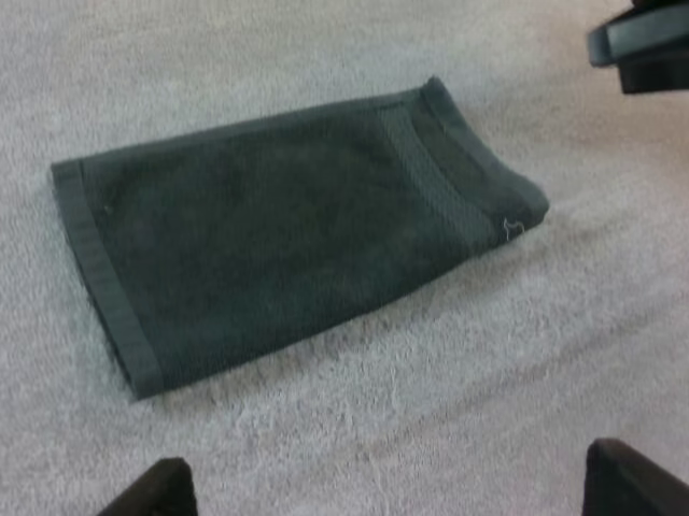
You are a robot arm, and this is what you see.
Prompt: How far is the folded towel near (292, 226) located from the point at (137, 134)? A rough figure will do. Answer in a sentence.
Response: The real-world distance between the folded towel near (292, 226) and the point at (137, 134) is approximately 3 in.

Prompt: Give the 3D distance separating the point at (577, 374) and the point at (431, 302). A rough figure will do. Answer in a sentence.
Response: The real-world distance between the point at (577, 374) and the point at (431, 302) is approximately 3 in.

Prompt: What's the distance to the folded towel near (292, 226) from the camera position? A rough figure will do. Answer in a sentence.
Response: The distance from the camera to the folded towel near (292, 226) is 13 in.

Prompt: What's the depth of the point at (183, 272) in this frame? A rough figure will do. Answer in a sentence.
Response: The point at (183, 272) appears at a camera distance of 12 in.

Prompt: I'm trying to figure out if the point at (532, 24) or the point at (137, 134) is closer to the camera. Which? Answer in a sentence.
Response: Of the point at (532, 24) and the point at (137, 134), the shallower in depth is the point at (137, 134).

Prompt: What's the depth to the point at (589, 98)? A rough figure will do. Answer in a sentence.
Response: The point at (589, 98) is at a depth of 18 in.

